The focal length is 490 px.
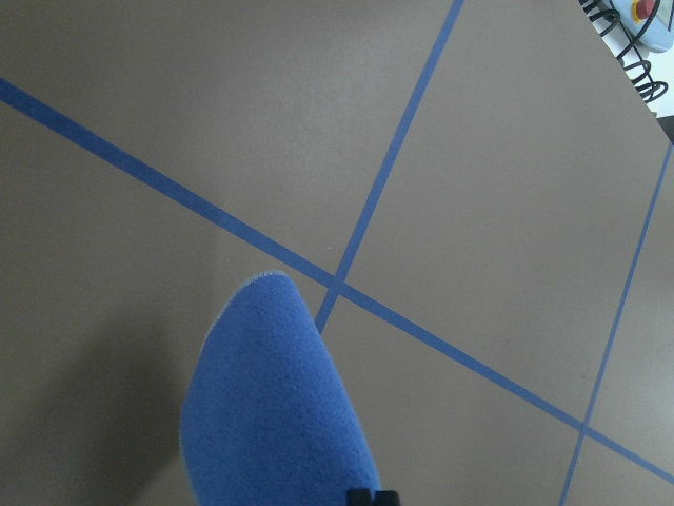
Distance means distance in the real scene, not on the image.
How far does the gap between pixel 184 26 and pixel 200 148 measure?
0.073m

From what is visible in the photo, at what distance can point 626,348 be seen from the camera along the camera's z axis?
0.615m

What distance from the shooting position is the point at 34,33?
25.5cm

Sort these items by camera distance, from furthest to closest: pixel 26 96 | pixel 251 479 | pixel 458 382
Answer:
1. pixel 458 382
2. pixel 26 96
3. pixel 251 479

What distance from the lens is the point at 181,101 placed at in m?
0.298

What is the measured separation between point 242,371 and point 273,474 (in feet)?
0.165

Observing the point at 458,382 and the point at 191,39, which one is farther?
the point at 458,382

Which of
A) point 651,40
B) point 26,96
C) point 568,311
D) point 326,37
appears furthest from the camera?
point 651,40

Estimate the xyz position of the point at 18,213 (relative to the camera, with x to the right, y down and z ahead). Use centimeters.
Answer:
(-16.6, -2.2, 25.5)

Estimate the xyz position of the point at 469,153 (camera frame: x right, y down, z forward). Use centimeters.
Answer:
(11.8, -9.2, 44.0)

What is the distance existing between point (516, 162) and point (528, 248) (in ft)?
0.283

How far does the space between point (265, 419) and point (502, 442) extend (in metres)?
0.355

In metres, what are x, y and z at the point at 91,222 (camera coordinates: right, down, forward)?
(-0.138, -0.018, 0.274)

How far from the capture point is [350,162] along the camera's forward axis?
36.9cm

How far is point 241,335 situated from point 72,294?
0.349 feet

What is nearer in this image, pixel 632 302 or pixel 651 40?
pixel 632 302

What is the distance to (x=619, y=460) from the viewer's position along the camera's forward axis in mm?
619

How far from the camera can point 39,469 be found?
0.265m

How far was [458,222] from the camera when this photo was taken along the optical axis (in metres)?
0.438

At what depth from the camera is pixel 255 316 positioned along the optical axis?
0.783 feet

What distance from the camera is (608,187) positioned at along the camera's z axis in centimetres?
57.5

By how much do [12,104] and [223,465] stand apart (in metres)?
0.210

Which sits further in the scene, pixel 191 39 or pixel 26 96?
pixel 191 39
